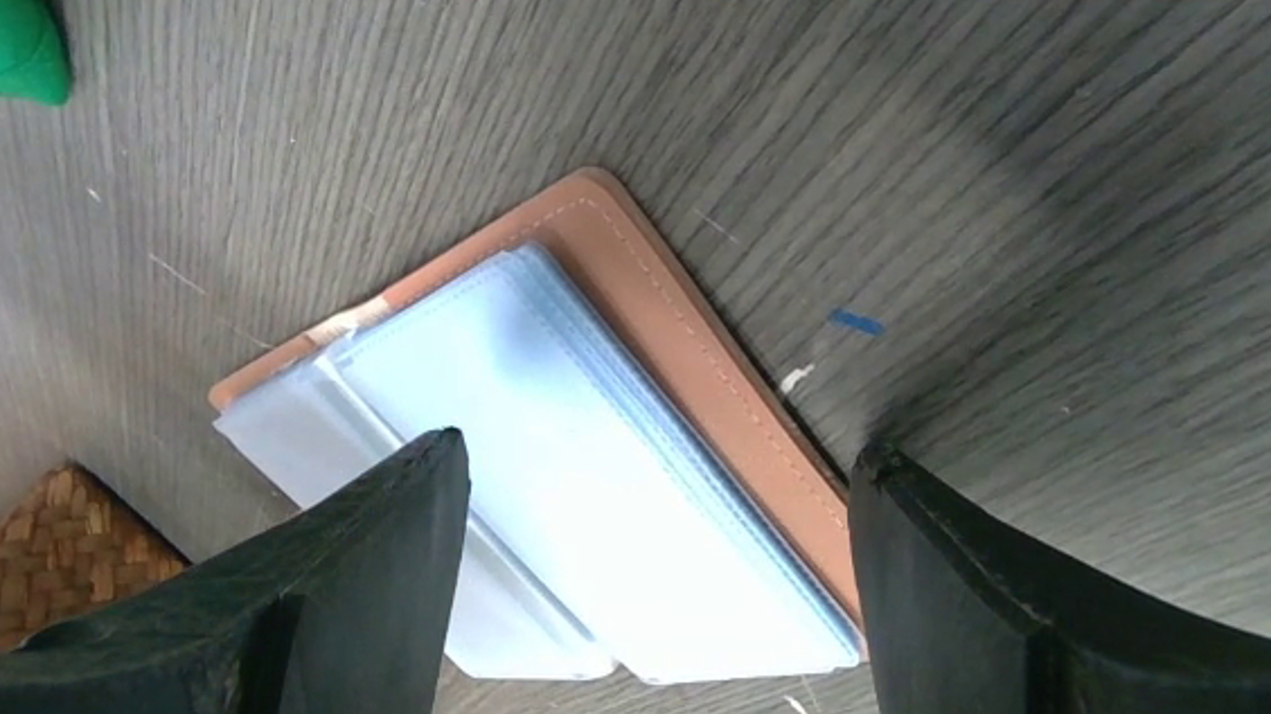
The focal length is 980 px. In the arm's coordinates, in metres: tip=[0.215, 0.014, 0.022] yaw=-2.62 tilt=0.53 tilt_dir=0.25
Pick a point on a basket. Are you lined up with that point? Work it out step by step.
Basket: at (70, 552)
Where the gripper would land: (674, 430)
Gap right in the image ≈ -0.242 m
Gap up in the image ≈ -0.180 m
Image right, in the arm's axes = (cos(yaw), sin(yaw)) = (cos(-2.62), sin(-2.62)) = (-0.867, -0.498)
Image up, in the arm's axes = (-sin(yaw), cos(yaw)) = (0.498, -0.867)
Move = gap right · image right + gap up · image up = -0.242 · (-0.867, -0.498) + (-0.180) · (0.498, -0.867) = (0.120, 0.277) m
New position = tip + move = (0.215, 0.014) + (0.120, 0.277) = (0.335, 0.291) m
Length of the move = √(0.120² + 0.277²) = 0.302 m
Lined up (within 0.02 m)? 0.302 ≥ 0.02, so no
